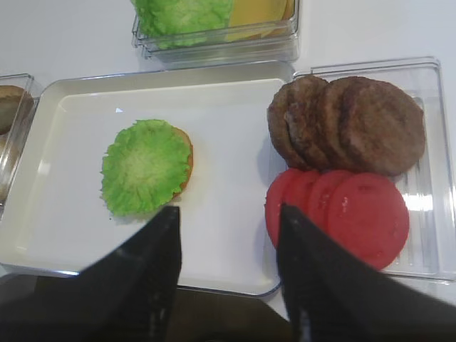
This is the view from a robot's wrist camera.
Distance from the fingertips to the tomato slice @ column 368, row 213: 9 inches.
